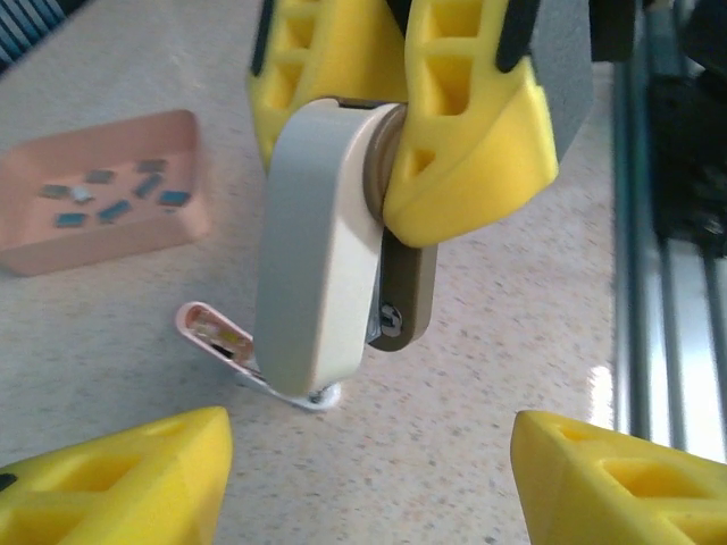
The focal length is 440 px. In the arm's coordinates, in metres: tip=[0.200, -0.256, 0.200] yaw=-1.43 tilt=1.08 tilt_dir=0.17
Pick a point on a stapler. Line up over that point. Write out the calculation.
Stapler: pixel (308, 261)
Where the gripper would land: (394, 524)
Gap right in the image ~ -0.009 m
Gap up in the image ~ 0.027 m
Image right, in the arm's axes = (cos(yaw), sin(yaw)) = (cos(-1.43), sin(-1.43)) = (0.140, -0.990)
Image up, in the arm's axes = (-sin(yaw), cos(yaw)) = (0.990, 0.140)
Move = gap right * image right + gap up * image up = -0.009 * (0.140, -0.990) + 0.027 * (0.990, 0.140) = (0.025, 0.013) m
Target = tip + move = (0.200, -0.256) + (0.025, 0.013) = (0.225, -0.243) m
Length of the move = sqrt(0.025**2 + 0.013**2) = 0.028 m
Lined up to begin with (within 0.02 m)? 0.028 >= 0.02, so no
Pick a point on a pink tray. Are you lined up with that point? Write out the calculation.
Pink tray: pixel (114, 251)
Where the gripper would land: (394, 524)
Gap right in the image ~ -0.222 m
Gap up in the image ~ 0.192 m
Image right, in the arm's axes = (cos(yaw), sin(yaw)) = (cos(-1.43), sin(-1.43)) = (0.140, -0.990)
Image up, in the arm's axes = (-sin(yaw), cos(yaw)) = (0.990, 0.140)
Move = gap right * image right + gap up * image up = -0.222 * (0.140, -0.990) + 0.192 * (0.990, 0.140) = (0.159, 0.247) m
Target = tip + move = (0.200, -0.256) + (0.159, 0.247) = (0.359, -0.009) m
Length of the move = sqrt(0.159**2 + 0.247**2) = 0.294 m
Lined up (within 0.02 m)? 0.294 >= 0.02, so no
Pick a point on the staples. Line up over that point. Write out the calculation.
Staples: pixel (114, 211)
Where the gripper would land: (394, 524)
Gap right in the image ~ -0.242 m
Gap up in the image ~ 0.241 m
Image right, in the arm's axes = (cos(yaw), sin(yaw)) = (cos(-1.43), sin(-1.43)) = (0.140, -0.990)
Image up, in the arm's axes = (-sin(yaw), cos(yaw)) = (0.990, 0.140)
Move = gap right * image right + gap up * image up = -0.242 * (0.140, -0.990) + 0.241 * (0.990, 0.140) = (0.205, 0.273) m
Target = tip + move = (0.200, -0.256) + (0.205, 0.273) = (0.405, 0.017) m
Length of the move = sqrt(0.205**2 + 0.273**2) = 0.341 m
Lined up to begin with (within 0.02 m)? 0.341 >= 0.02, so no
